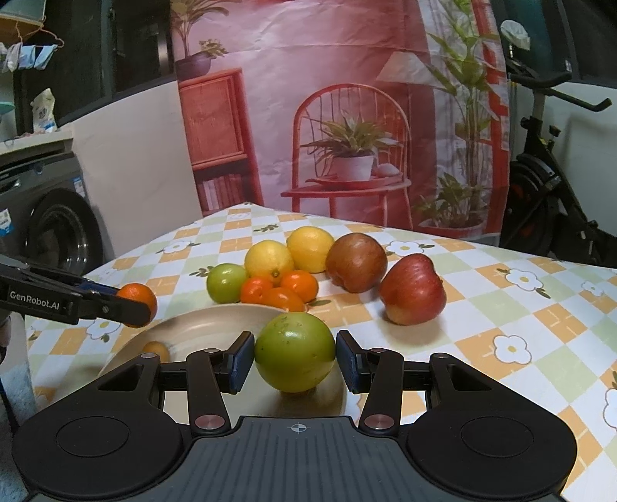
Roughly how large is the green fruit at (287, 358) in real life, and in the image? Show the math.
Real size ≈ 4.2 cm
Edges: (265, 381), (323, 323)
Size in the image = √((323 − 265)² + (381 − 323)²) = 82 px
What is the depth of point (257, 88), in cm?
75.9
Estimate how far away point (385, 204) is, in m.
0.977
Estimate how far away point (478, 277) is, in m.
0.305
